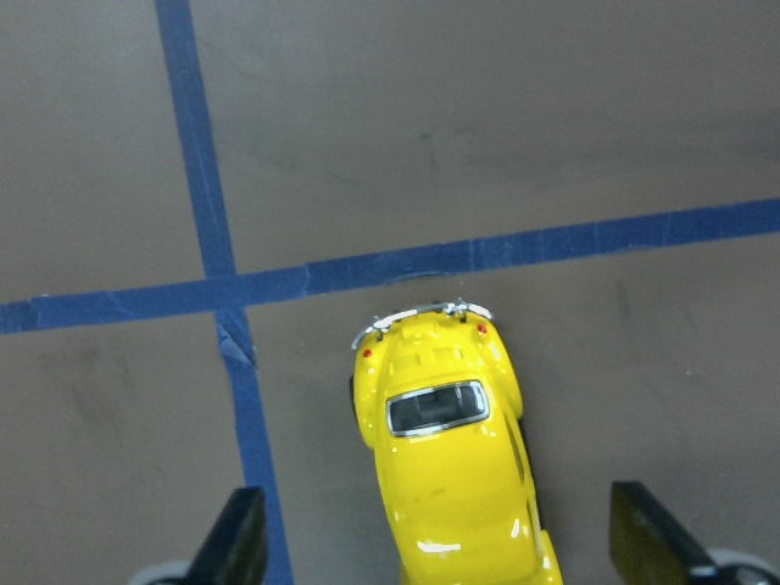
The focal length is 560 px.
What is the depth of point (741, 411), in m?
0.17
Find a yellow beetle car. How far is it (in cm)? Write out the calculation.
Position in the image: (436, 401)
Opposite edges: (377, 469), (522, 437)
Size in the image = √((522 − 377)² + (469 − 437)²) = 148 px
Actual size ≈ 4.0 cm
Depth = focal length × actual size ÷ size in the image = 560 × 4.0 ÷ 148 = 15.1 cm
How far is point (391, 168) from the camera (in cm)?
16.9
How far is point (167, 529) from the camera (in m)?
0.19
